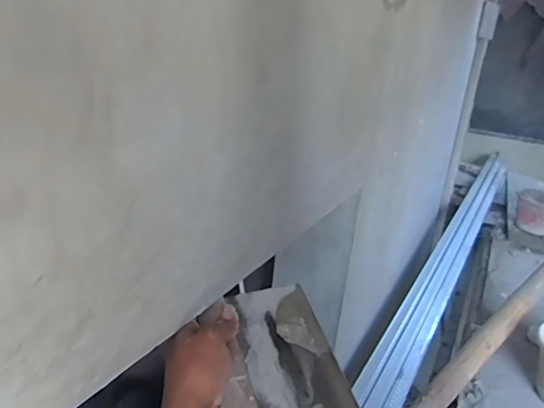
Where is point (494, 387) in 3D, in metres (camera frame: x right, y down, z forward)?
(0.554, 0.457, 1.203)

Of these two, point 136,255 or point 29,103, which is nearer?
point 29,103

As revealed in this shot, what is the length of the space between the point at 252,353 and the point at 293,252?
0.552 metres

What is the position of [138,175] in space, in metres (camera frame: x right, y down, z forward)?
(-0.090, -0.019, 0.344)

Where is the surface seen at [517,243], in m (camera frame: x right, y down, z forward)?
(1.108, 0.177, 2.210)

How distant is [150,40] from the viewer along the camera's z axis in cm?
32.9

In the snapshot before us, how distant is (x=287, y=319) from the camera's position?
46.9cm

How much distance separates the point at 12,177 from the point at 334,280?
82.3 centimetres

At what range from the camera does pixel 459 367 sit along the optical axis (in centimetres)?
120.4

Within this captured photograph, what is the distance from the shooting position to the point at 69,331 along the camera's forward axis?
31.9 cm

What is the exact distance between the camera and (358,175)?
91.9 centimetres

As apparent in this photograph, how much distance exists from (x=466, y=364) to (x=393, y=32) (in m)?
0.814

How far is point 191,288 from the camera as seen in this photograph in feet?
1.471

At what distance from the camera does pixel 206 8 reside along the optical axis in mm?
378

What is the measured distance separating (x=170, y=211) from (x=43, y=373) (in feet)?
0.468

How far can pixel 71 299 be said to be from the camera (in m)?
0.314

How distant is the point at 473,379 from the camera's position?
47.56 inches

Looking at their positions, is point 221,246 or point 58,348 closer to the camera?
point 58,348

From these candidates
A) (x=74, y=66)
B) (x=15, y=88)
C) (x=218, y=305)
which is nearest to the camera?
(x=15, y=88)

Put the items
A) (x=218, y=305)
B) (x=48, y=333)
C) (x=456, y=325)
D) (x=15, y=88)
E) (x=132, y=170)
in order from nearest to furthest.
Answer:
(x=15, y=88) → (x=48, y=333) → (x=132, y=170) → (x=218, y=305) → (x=456, y=325)

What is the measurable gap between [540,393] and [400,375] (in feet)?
1.135

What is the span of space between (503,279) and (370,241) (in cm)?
65.4

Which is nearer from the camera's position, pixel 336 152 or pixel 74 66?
pixel 74 66
